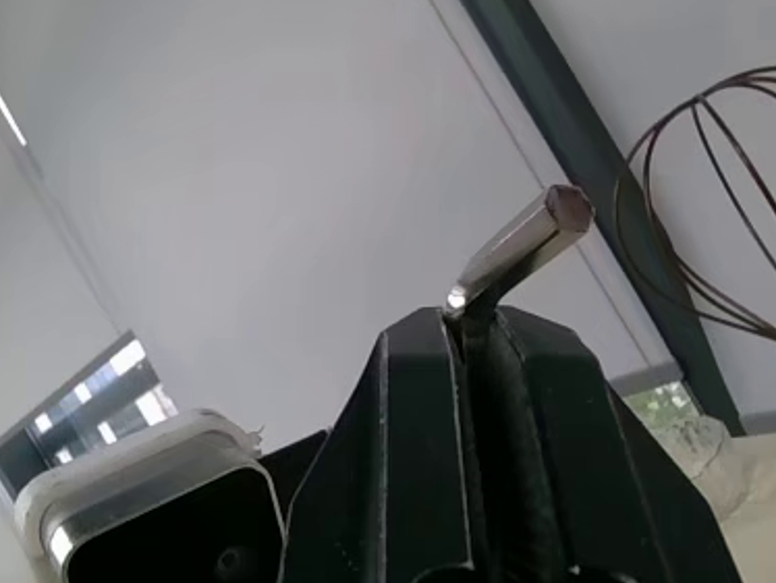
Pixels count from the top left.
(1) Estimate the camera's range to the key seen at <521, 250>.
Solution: about 0.087 m
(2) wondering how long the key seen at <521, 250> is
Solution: about 0.019 m
